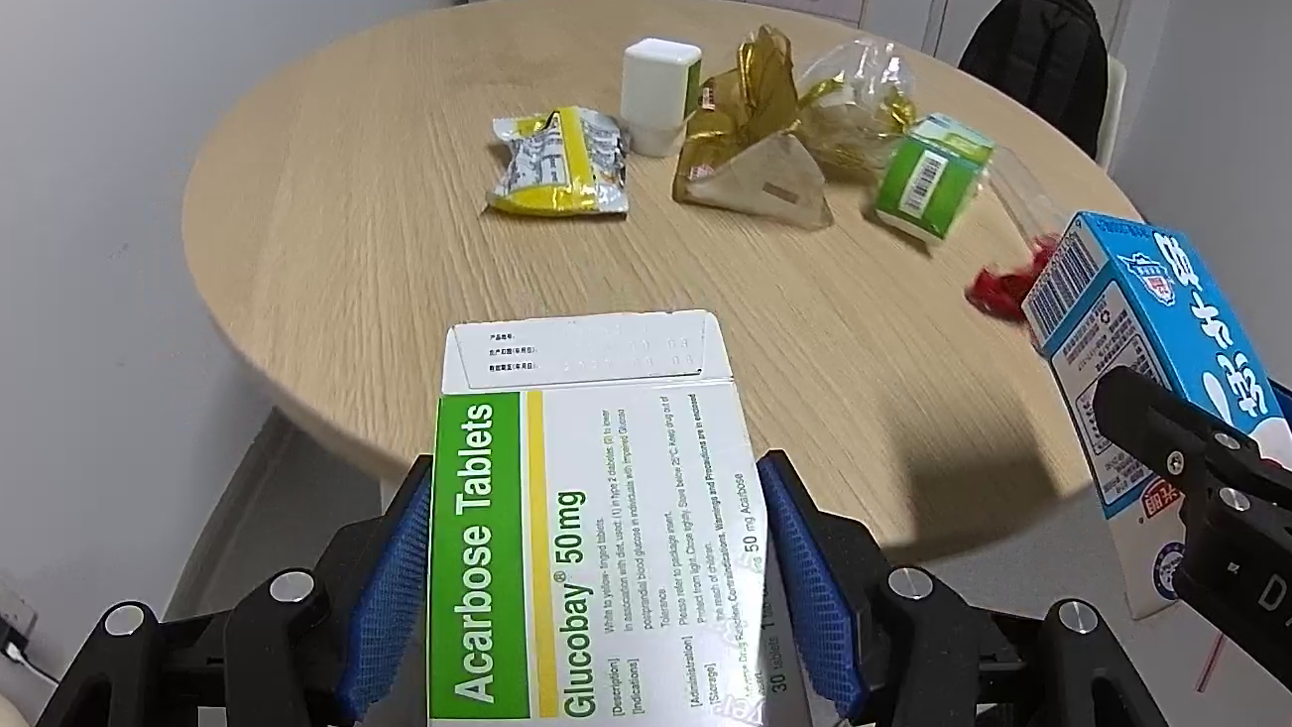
Before the grasp: does the white flip-top container fit within a 30 mm grip aperture? Answer: no
Distance of the yellow foil sachet from the lens, in mm? Answer: about 317 mm
Which one's further back, the green carton or the white flip-top container? Answer: the white flip-top container
Tell me which of the round wooden table and the Acarbose tablet box sits nearer to the lens. Answer: the Acarbose tablet box
